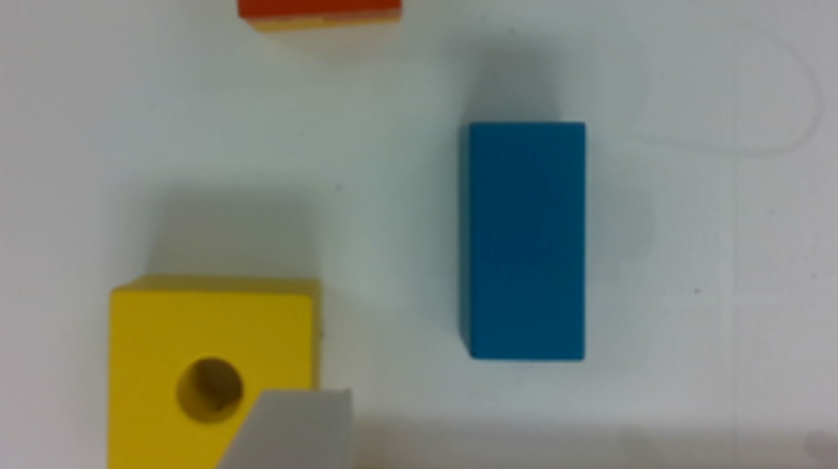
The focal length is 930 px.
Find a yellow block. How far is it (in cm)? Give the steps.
Position in the image: (202, 345)
Edge pixels: (111, 382), (315, 382)
Span in the image = 315 − 111 = 204 px
Actual span ≈ 5.0 cm
Distance = focal length × actual span ÷ span in the image = 930 × 5.0 ÷ 204 = 22.8 cm
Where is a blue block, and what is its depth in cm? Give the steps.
Position in the image: (522, 169)
Edge pixels: (522, 123), (522, 357)
Span in the image = 357 − 123 = 234 px
Actual span ≈ 5.8 cm
Distance = focal length × actual span ÷ span in the image = 930 × 5.8 ÷ 234 = 23.1 cm
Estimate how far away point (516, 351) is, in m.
0.233
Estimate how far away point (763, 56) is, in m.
0.257
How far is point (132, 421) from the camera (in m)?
0.232
